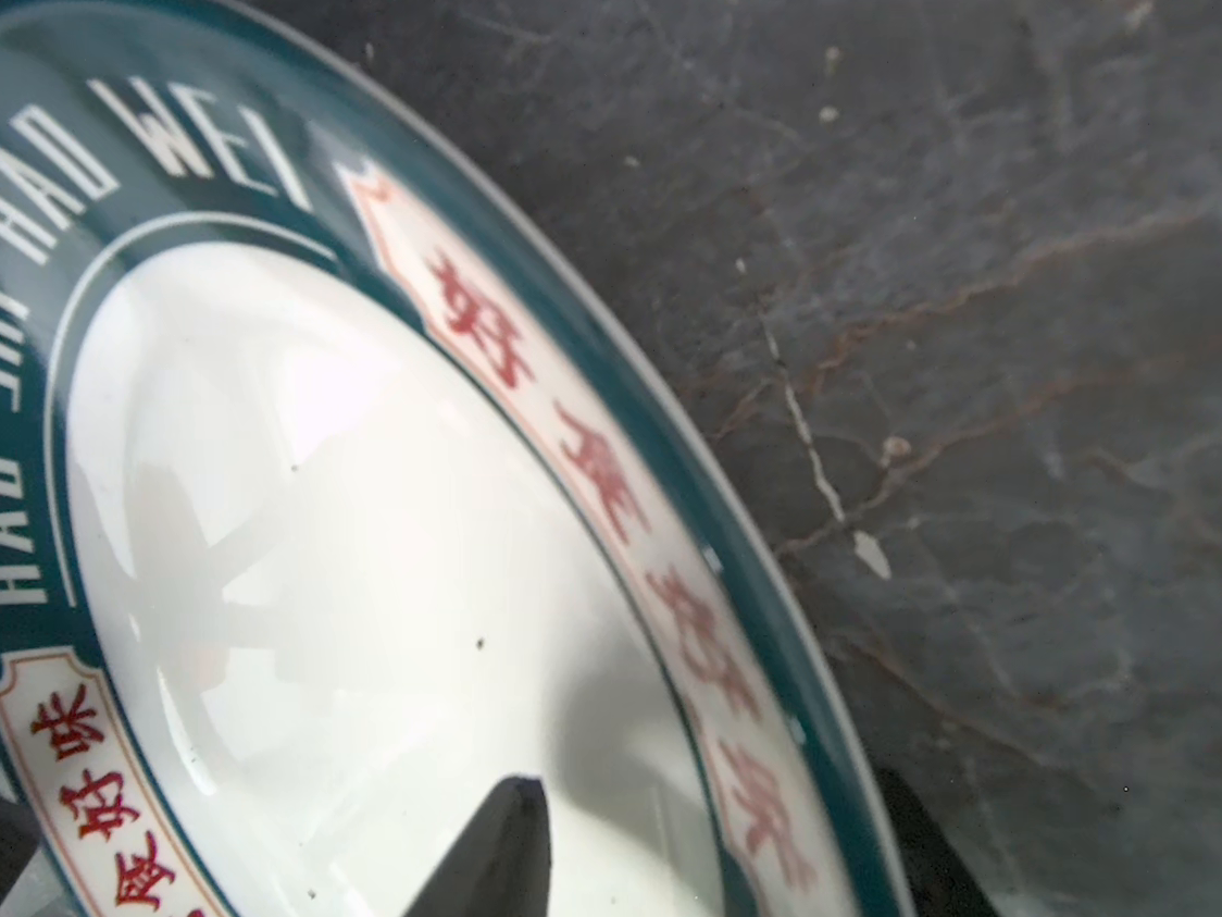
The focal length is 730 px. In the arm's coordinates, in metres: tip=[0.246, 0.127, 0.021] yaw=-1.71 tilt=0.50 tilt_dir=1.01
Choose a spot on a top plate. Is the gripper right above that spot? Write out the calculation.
Top plate: pixel (341, 543)
Going straight down, the gripper lands at: (684, 808)
Gap right in the picture ≈ -0.056 m
Gap up in the picture ≈ 0.024 m
Picture right, in the arm's axes = (cos(yaw), sin(yaw)) = (cos(-1.71), sin(-1.71)) = (-0.139, -0.990)
Picture up, in the arm's axes = (-sin(yaw), cos(yaw)) = (0.990, -0.139)
Move = gap right × picture right + gap up × picture up = -0.056 × (-0.139, -0.990) + 0.024 × (0.990, -0.139) = (0.032, 0.052) m
Goal = tip + move = (0.246, 0.127) + (0.032, 0.052) = (0.278, 0.179) m
Distance to move = √(0.032² + 0.052²) = 0.061 m
Lined up (within 0.02 m)? 0.061 ≥ 0.02, so no
